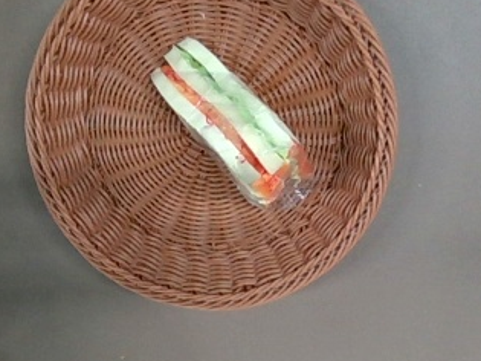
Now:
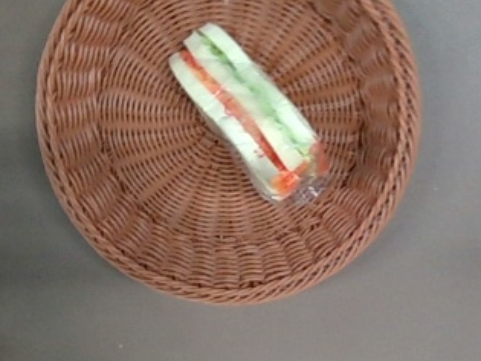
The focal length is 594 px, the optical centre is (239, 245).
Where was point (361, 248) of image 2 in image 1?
[348, 246]
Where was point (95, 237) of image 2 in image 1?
[90, 251]
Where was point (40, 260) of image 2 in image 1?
[39, 278]
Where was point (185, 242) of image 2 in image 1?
[178, 251]
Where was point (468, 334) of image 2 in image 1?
[462, 326]
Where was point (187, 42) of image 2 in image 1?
[167, 56]
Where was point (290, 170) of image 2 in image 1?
[272, 173]
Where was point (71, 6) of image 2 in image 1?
[53, 30]
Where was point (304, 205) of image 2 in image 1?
[292, 208]
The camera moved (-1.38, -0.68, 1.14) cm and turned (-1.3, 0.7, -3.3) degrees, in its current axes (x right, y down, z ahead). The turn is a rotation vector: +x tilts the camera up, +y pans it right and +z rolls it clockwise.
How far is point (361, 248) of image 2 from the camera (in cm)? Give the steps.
In image 1: (348, 246)
Lens distortion: small
Without the rotation = (348, 246) rotated by (1.3, -0.7, 3.3) degrees = (341, 239)
Parallax in x = 341 - 361 = -20 px
Pixels from centre = 341 - 239 = 102 px
Depth = (focal length * move right - pixels from centre * move ahead) / parallax = (594 * (-1.38) - 102 * 1.14) / (-20) = (-819.72 - 116.28) / (-20) = -936 / (-20) = 46.8 cm
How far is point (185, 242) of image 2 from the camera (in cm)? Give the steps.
In image 1: (178, 251)
Lens distortion: small
Without the rotation = (178, 251) rotated by (1.3, -0.7, 3.3) degrees = (171, 234)
Parallax in x = 171 - 185 = -14 px
Pixels from centre = 171 - 239 = -68 px
Depth = (focal length * move right - pixels from centre * move ahead) / parallax = (594 * (-1.38) - (-68) * 1.14) / (-14) = (-819.72 - (-77.52)) / (-14) = -742.2 / (-14) = 53.0 cm
